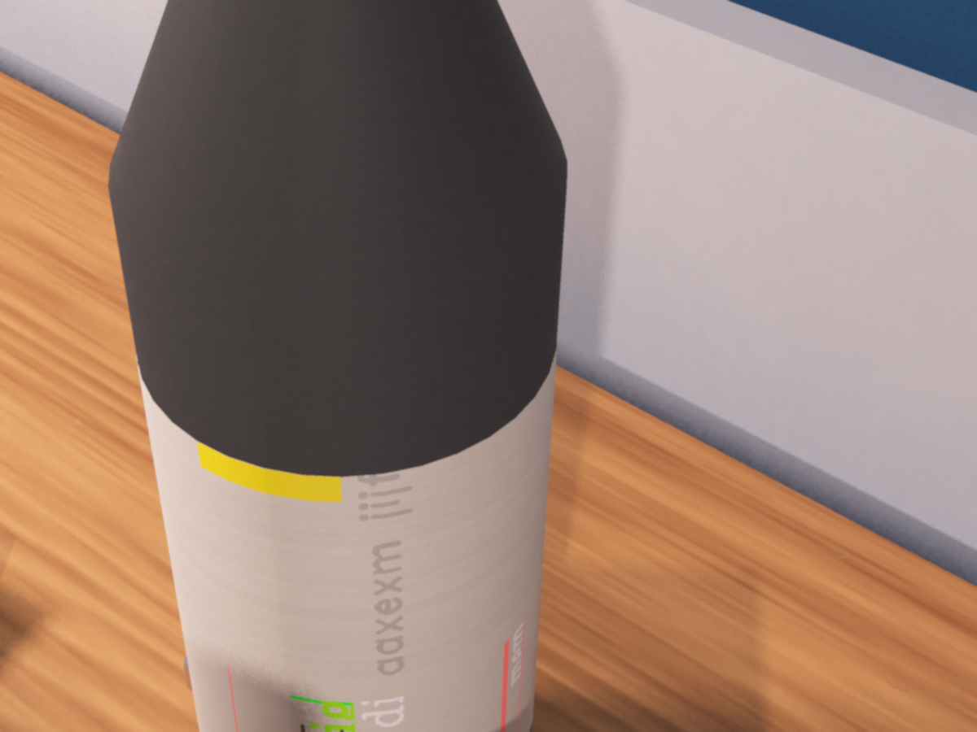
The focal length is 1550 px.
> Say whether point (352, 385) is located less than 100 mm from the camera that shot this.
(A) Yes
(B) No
B
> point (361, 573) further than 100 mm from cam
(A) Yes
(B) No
A
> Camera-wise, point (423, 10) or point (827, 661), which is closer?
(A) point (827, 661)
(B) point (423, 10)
B
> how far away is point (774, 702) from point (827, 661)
21 mm
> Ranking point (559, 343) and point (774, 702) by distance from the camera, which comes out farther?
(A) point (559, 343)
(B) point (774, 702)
A
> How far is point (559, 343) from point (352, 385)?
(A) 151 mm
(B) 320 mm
B
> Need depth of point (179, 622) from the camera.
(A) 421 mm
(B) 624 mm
A
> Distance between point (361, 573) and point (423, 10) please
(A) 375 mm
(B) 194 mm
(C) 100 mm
C
